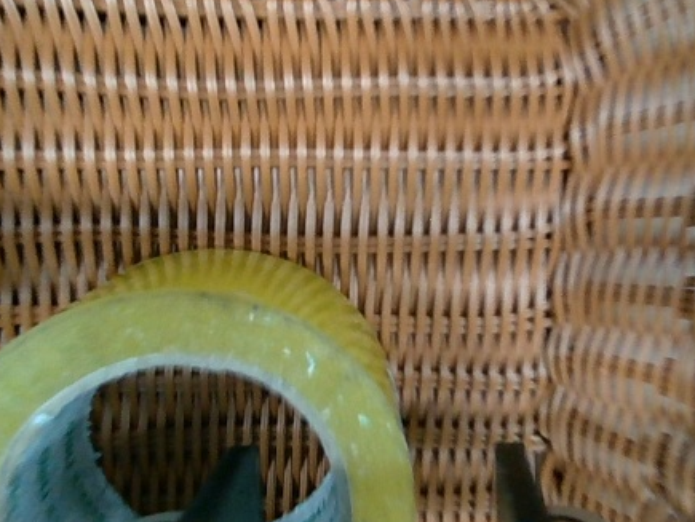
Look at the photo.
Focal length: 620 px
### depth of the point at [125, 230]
7.4 in

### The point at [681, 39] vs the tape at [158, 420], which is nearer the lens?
The point at [681, 39]

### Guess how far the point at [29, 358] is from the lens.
5.5 in

